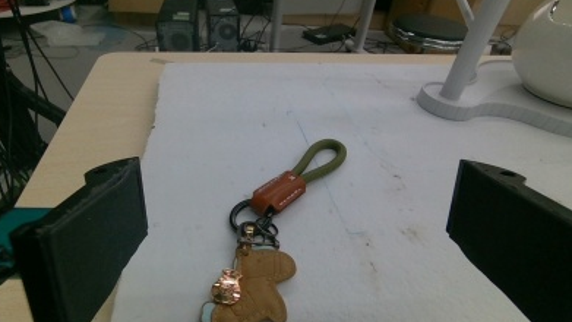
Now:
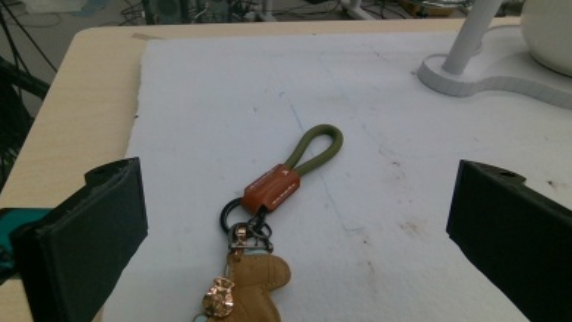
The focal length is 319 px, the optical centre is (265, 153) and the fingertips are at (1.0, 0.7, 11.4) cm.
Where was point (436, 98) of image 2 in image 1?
[434, 121]
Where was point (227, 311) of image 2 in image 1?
[235, 299]
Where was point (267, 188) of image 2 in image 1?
[275, 191]
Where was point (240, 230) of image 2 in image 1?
[249, 227]
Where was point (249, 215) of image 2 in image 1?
[257, 216]
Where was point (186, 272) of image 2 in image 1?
[196, 264]
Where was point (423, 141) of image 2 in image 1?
[422, 157]
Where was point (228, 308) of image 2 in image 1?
[236, 296]
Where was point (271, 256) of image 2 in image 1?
[277, 252]
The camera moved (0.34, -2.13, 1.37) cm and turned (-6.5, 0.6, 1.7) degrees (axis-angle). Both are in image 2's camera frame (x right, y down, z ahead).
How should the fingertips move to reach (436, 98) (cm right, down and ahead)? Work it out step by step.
Match in image 1: (434, 121)
Lens distortion: small
Corrected for the turn = (434, 121) rotated by (6.5, -0.6, -1.7) degrees = (431, 79)
Disparity in y = 79 - 98 = -19 px
Pixels from centre = 79 - 153 = -74 px
Depth = (focal length · move down - pixels from centre · move ahead) / disparity = (319 · (-2.13) - (-74) · 1.37) / (-19) = (-679.47 - (-101.38)) / (-19) = -578.09 / (-19) = 30.4 cm
Right of the camera ≈ 16.5 cm
Down from the camera ≈ -5.3 cm
From the fingertips = (right, down, depth) - fingertips = (16.5, -5.3, 30.4) - (1.0, 0.7, 11.4) = (15.5, -6.0, 19.0) cm
Between the fingers? no
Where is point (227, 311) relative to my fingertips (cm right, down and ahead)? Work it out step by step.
Match in image 1: (235, 299)
Lens distortion: small
Corrected for the turn = (235, 299) rotated by (6.5, -0.6, -1.7) degrees = (237, 258)
Disparity in y = 258 - 311 = -53 px
Pixels from centre = 258 - 153 = 105 px
Depth = (focal length · move down - pixels from centre · move ahead) / disparity = (319 · (-2.13) - 105 · 1.37) / (-53) = (-679.47 - 143.85) / (-53) = -823.32 / (-53) = 15.5 cm
Right of the camera = (x - centre x) · depth / focal length = (227 - 265) · 15.5 / 319 = -1.8 cm
Down from the camera = (y - centre y) · depth / focal length = (311 - 153) · 15.5 / 319 = 7.7 cm
From the fingertips = (right, down, depth) - fingertips = (-1.8, 7.7, 15.5) - (1.0, 0.7, 11.4) = (-2.8, 7.0, 4.1) cm
Between the fingers? no
